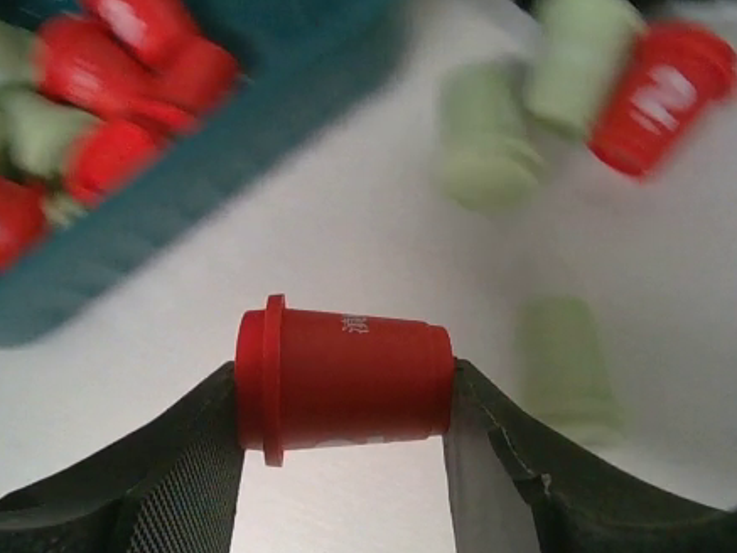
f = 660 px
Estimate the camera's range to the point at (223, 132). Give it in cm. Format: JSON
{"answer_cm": 20}
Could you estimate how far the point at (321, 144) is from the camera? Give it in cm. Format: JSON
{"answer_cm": 26}
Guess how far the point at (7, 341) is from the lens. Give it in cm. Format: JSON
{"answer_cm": 23}
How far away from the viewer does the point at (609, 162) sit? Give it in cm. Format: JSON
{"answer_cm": 23}
